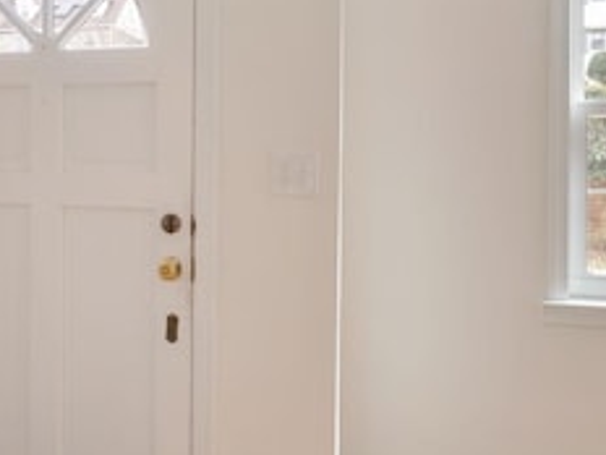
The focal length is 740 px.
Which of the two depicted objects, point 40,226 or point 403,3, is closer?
point 40,226

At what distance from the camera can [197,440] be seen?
225 centimetres

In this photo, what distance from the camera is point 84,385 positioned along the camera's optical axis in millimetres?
2289

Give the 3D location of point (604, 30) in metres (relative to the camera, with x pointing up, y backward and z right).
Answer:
(0.68, -2.80, 0.97)

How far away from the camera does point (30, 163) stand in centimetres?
222

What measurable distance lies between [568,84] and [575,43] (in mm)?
162

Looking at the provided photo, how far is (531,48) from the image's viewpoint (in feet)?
8.99

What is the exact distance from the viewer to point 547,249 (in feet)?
9.17

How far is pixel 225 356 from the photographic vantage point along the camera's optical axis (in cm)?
223

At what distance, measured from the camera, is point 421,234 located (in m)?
2.84

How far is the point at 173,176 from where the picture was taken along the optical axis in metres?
2.19

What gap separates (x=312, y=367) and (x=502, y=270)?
92cm

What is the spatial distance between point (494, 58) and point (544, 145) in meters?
0.33

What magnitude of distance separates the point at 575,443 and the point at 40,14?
2256 mm

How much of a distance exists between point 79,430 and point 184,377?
0.40m

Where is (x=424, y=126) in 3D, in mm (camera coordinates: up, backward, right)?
(363, -2798, 395)

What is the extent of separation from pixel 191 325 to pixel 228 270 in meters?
0.20

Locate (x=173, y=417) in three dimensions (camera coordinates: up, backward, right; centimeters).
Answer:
(-57, -226, -40)

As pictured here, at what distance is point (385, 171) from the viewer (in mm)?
2830

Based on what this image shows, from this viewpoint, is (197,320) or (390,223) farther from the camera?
(390,223)

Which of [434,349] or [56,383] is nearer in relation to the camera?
[56,383]
